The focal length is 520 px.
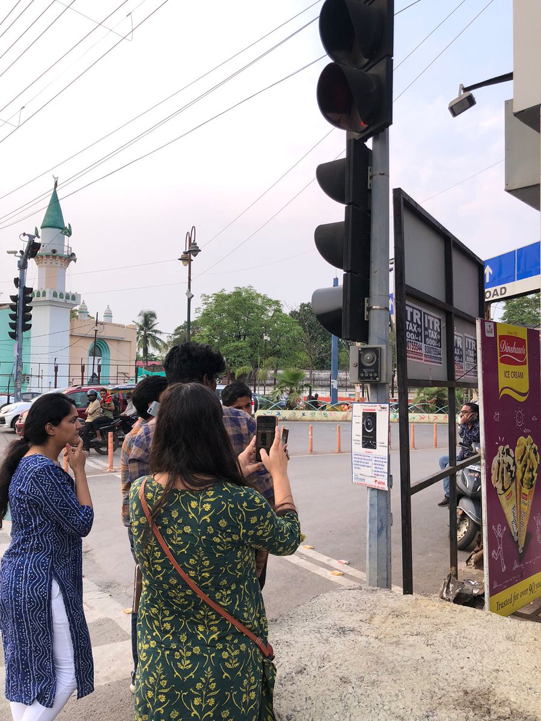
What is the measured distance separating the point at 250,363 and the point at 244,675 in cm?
3498

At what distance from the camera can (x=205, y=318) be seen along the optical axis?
1500 inches

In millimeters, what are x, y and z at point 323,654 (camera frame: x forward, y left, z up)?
(2732, -278, -1535)

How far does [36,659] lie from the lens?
2252mm

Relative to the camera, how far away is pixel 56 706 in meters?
2.30

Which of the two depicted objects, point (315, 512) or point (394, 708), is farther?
point (315, 512)

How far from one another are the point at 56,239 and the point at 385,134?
3894 cm

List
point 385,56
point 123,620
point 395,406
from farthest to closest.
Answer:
point 395,406, point 123,620, point 385,56

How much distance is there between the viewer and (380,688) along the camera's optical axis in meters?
2.38

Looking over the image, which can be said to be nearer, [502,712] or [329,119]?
[502,712]

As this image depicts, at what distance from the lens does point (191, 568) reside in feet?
5.38

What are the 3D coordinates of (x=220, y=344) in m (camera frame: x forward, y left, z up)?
(37.25, 3.58, 1.14)

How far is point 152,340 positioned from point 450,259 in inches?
2278

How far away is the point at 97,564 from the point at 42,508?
3.88 m

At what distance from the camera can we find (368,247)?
12.1ft

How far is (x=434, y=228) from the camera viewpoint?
4156mm

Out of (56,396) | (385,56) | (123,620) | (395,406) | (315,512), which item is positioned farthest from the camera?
(395,406)

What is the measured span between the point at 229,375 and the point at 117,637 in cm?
3063

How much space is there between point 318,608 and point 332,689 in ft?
3.01

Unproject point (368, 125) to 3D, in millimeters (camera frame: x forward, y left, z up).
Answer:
(3561, -669, 1603)

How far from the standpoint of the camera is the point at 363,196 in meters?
3.65

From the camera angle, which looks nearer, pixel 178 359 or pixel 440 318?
pixel 178 359

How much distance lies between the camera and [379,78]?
3561 millimetres
